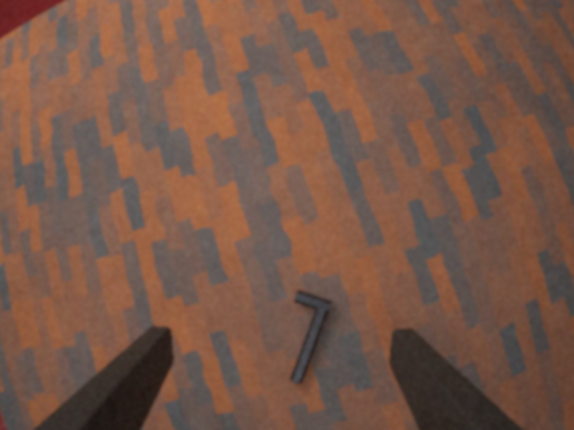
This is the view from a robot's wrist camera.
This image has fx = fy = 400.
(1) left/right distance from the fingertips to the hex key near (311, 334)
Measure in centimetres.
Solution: 1.8 centimetres right
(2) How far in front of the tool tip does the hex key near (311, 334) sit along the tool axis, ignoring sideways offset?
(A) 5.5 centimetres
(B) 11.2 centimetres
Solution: B
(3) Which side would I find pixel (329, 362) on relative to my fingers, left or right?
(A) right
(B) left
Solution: A
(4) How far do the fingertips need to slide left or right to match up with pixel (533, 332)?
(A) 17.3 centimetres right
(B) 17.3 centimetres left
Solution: A
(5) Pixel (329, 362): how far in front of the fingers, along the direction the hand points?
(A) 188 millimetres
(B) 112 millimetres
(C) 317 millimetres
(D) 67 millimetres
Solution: B
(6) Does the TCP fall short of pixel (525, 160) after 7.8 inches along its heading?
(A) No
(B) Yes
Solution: A
